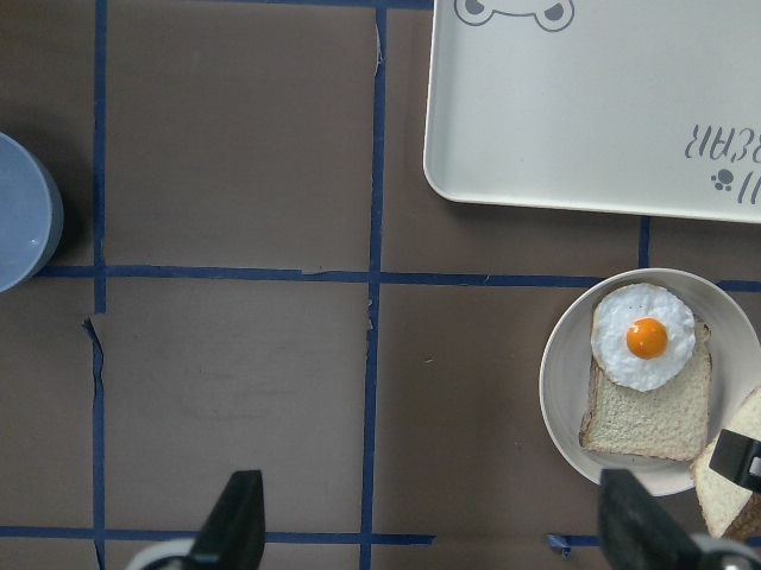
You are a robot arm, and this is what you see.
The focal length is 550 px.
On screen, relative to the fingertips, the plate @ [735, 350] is higher.
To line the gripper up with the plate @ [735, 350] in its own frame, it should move 29.0 cm to the right and 3.4 cm down.
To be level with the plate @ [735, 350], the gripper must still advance 31.8 cm.
